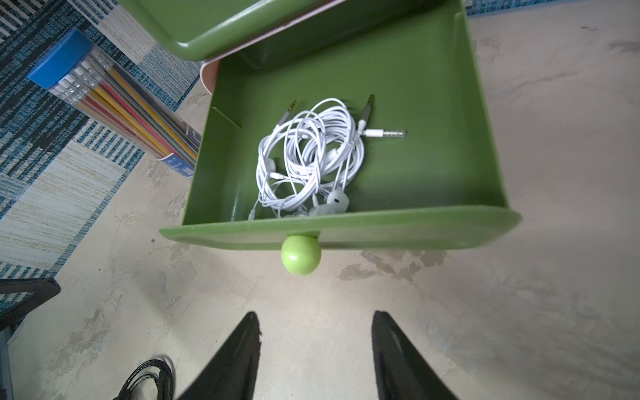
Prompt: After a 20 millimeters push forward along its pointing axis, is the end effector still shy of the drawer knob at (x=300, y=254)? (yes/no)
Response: yes

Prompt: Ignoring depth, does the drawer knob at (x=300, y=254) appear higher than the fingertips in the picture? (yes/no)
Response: yes

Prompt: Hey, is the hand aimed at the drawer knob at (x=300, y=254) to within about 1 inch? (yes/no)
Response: yes

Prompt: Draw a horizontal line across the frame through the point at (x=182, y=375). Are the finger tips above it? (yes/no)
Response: yes

